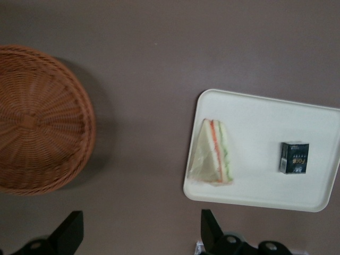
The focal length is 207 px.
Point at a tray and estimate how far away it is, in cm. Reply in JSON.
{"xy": [318, 127], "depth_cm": 49.3}
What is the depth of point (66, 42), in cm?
42.8
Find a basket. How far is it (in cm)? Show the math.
Location: (37, 122)
Edges: (47, 54), (47, 192)
Apparent size = 192 - 54 = 138 px
True size ≈ 27.2 cm
Depth = focal length · true size / apparent size = 207 · 27.2 / 138 = 40.8 cm
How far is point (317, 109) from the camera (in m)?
0.486
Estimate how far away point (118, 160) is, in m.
0.476
